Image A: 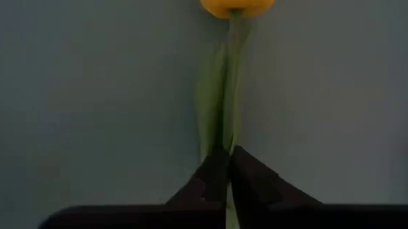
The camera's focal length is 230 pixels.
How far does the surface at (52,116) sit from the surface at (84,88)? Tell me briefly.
Just about 0.019 m.
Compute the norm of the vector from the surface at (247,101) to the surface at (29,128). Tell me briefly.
Best guess: 0.101 m.
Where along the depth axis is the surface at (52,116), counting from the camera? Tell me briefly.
Somewhere near 0.103 m.
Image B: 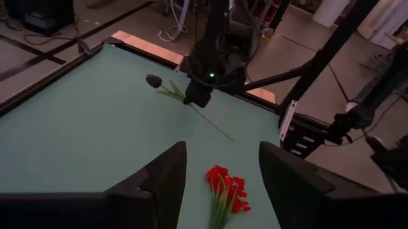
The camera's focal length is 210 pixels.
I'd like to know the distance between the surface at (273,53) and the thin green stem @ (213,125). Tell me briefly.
Close to 3.341 m.
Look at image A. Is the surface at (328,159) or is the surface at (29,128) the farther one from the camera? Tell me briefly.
The surface at (328,159) is deeper.
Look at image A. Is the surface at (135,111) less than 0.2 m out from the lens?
yep
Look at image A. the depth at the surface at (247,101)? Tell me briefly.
0.113 m from the camera.
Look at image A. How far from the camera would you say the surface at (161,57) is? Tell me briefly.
It's 0.104 m away.
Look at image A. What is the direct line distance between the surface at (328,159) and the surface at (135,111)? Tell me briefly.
I get 0.106 m.
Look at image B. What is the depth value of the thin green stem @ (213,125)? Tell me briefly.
That's 0.680 m.
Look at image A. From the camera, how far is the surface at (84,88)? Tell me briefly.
The camera is 0.103 m from the surface at (84,88).
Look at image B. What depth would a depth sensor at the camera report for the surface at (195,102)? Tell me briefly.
Maybe 0.515 m.
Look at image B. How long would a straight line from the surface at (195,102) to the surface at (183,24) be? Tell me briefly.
It's about 2.705 m.
